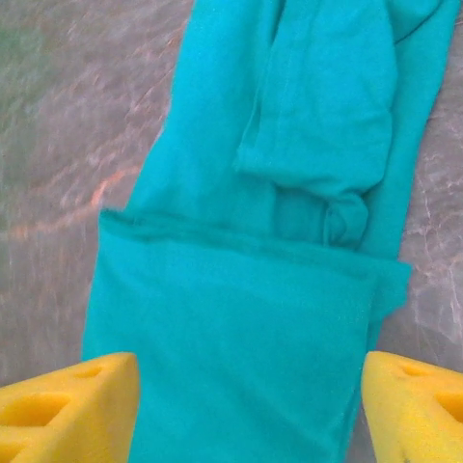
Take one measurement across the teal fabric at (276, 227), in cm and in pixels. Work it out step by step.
Real size ≈ 14.3 cm
Edge pixels: (130, 200), (397, 250)
Size in the image = √((397 - 130)² + (250 - 200)²) = 272 px
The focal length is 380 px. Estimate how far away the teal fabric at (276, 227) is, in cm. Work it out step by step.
Depth = focal length · real size / size in the image = 380 · 14.3 / 272 = 20.0 cm
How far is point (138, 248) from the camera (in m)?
0.201
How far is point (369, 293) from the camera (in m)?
0.165
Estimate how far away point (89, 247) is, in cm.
25.3
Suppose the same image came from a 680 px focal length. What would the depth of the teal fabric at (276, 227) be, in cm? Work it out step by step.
Depth = focal length · real size / size in the image = 680 · 14.3 / 272 = 35.8 cm
